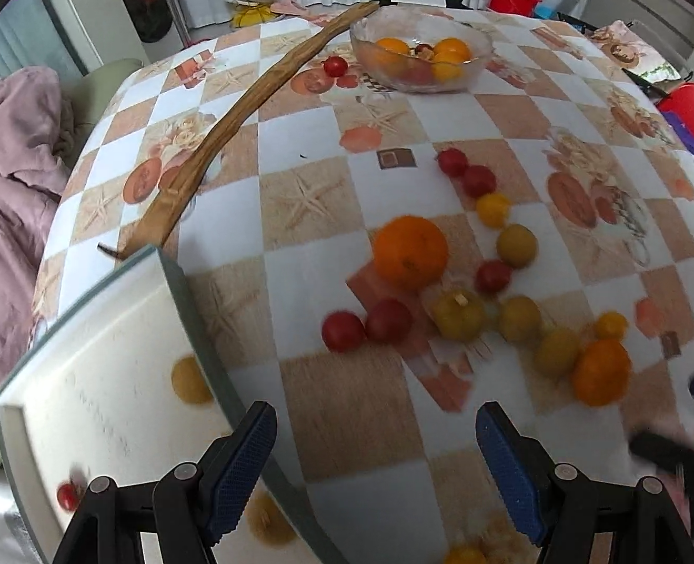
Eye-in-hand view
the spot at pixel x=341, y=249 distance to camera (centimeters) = 19
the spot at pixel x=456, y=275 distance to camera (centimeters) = 18
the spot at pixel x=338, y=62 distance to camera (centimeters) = 25
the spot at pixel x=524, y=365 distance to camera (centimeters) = 15
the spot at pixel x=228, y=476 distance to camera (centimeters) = 7
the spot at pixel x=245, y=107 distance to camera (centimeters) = 25
